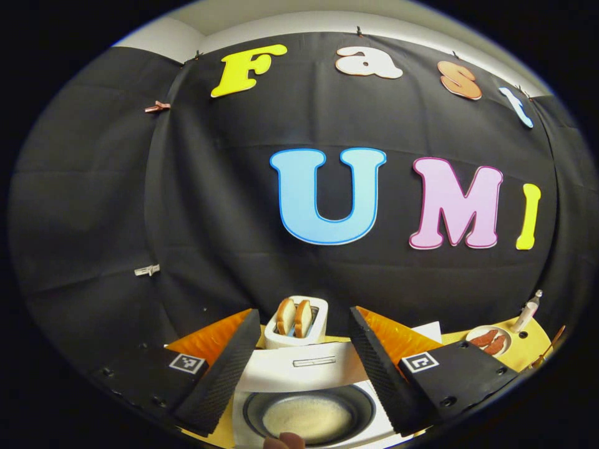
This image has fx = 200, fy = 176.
Of the toaster located at 284,341 and the point at 216,311, the one sitting further away is the point at 216,311.
The depth gap between the point at 307,167 and the farther point at 231,247 is 81 mm.
Between the point at 174,234 and the point at 226,113, the more distant from the lens is the point at 174,234.
The z-distance from the camera to the point at 224,226 is 609 mm.
